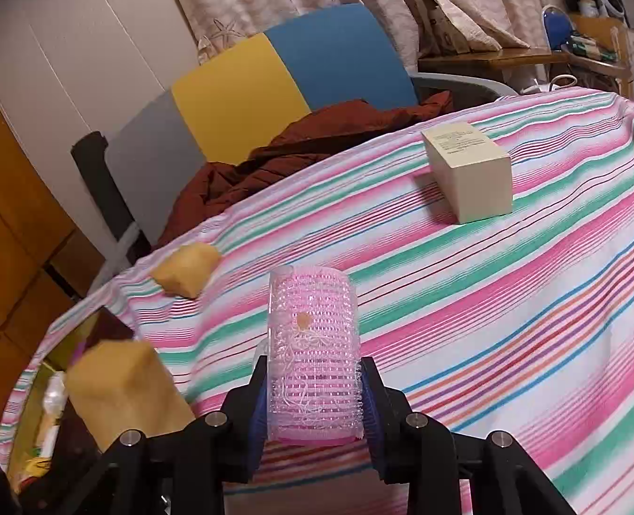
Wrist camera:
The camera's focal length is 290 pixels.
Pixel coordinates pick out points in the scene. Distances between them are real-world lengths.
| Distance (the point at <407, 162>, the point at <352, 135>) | 197 mm. |
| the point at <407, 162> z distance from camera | 320 mm. |
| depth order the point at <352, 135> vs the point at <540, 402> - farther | The point at <352, 135>. |
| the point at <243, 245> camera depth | 318 mm. |
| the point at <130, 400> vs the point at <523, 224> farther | The point at <523, 224>. |
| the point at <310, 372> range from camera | 84 mm. |
